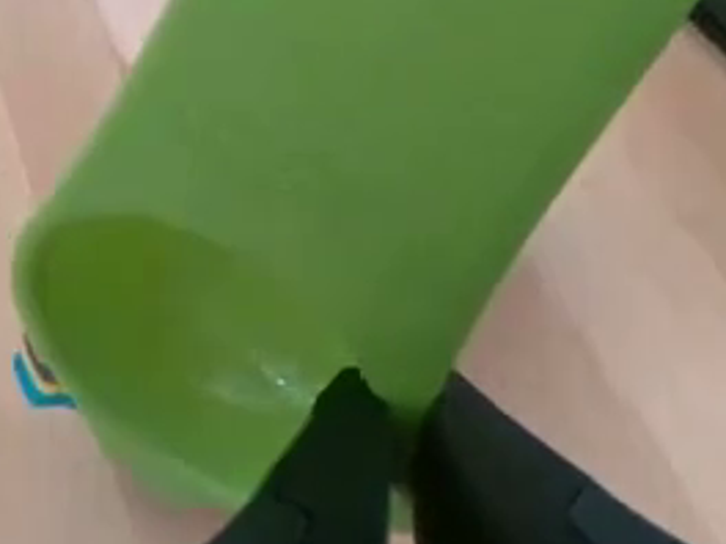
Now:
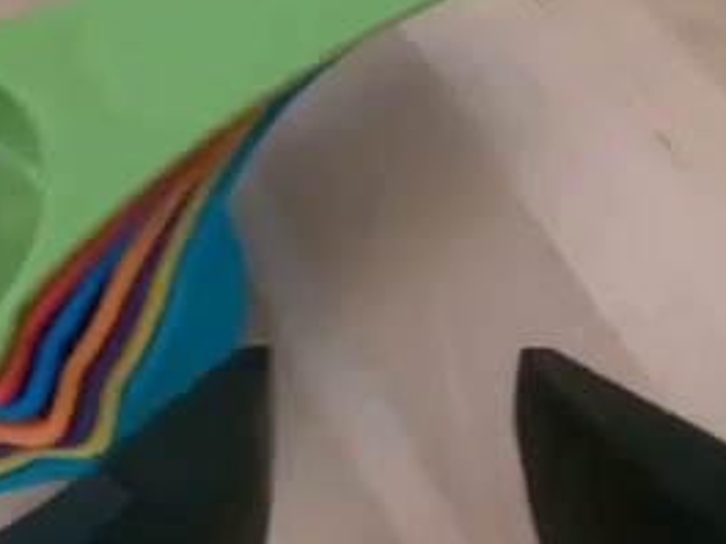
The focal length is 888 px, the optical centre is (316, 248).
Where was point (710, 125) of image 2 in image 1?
[700, 277]
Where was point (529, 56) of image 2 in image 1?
[573, 223]
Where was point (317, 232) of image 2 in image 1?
hidden
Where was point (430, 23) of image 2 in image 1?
hidden
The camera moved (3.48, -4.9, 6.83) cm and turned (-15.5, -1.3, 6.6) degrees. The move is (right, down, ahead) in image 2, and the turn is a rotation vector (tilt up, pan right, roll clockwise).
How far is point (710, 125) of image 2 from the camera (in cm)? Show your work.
Match in image 1: (700, 277)
Lens distortion: small
Corrected for the turn = (700, 277) rotated by (15.5, 1.3, -6.6) degrees = (725, -16)
Shift in y = -16 - 125 = -141 px
Pixels from centre = -16 - 248 = -264 px
Depth = (focal length * move down - pixels from centre * move ahead) / shift = (888 * (-4.9) - (-264) * 6.83) / (-141) = (-4351.2 - (-1803.12)) / (-141) = -2548.08 / (-141) = 18.1 cm
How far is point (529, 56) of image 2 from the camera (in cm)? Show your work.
Match in image 1: (573, 223)
Lens distortion: small
Corrected for the turn = (573, 223) rotated by (15.5, 1.3, -6.6) degrees = (589, -59)
Shift in y = -59 - 56 = -115 px
Pixels from centre = -59 - 248 = -307 px
Depth = (focal length * move down - pixels from centre * move ahead) / shift = (888 * (-4.9) - (-307) * 6.83) / (-115) = (-4351.2 - (-2096.81)) / (-115) = -2254.39 / (-115) = 19.6 cm
